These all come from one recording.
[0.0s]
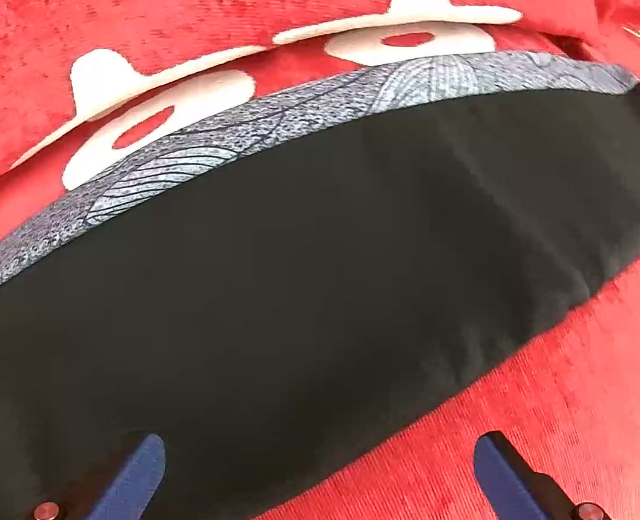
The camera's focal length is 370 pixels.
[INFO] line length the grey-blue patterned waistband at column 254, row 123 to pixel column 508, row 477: 18.2 centimeters
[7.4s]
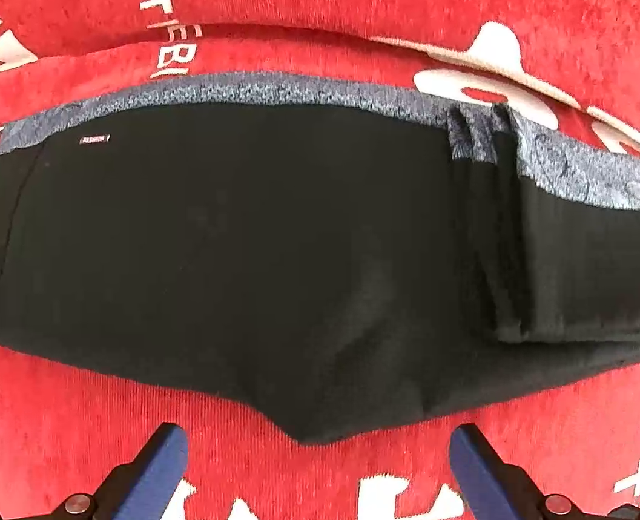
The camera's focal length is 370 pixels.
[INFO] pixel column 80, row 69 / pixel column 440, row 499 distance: 43.9 centimeters
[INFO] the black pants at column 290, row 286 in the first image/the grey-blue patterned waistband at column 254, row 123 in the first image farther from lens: the grey-blue patterned waistband
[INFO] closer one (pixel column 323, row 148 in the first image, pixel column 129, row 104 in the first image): pixel column 323, row 148 in the first image
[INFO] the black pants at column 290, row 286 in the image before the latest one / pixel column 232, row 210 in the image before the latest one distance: 4.5 centimeters
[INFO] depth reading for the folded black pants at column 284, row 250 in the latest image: 18.6 centimeters
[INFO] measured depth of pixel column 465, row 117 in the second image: 21.1 centimeters
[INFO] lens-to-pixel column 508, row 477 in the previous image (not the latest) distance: 7.5 centimeters
